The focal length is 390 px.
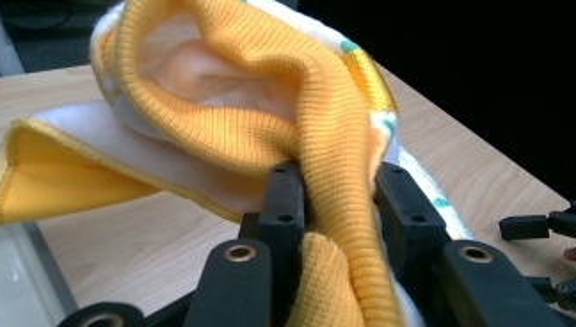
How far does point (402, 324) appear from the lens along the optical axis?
0.224ft

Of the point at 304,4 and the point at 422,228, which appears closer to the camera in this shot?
the point at 422,228

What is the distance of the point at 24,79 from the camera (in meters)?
0.38

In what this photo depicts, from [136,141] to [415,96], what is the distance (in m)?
0.48

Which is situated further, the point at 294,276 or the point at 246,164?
the point at 246,164

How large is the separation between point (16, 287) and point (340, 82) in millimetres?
245

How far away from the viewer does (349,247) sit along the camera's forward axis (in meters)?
0.08

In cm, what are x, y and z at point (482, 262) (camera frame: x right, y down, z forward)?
(3.4, 1.7, 6.5)

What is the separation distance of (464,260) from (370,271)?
0.70 inches

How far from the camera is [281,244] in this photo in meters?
0.07

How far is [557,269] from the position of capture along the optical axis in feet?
1.16

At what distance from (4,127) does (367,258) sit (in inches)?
14.27

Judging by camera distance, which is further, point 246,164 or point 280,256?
point 246,164

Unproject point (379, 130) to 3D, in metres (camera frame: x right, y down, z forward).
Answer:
(0.025, -0.009, 0.104)

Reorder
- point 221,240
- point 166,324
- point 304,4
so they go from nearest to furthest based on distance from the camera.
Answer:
point 166,324
point 221,240
point 304,4

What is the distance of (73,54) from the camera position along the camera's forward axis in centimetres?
152.4

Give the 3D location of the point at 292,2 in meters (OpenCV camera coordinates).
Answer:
(0.028, -0.988, 2.385)

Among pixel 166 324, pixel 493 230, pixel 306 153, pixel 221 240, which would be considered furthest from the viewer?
pixel 493 230

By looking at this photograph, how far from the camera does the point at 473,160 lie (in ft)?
1.49

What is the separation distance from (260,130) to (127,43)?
3.9 cm

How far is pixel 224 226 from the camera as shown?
0.31 meters

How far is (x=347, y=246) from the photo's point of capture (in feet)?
0.26

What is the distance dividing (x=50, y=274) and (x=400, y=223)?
15.4cm
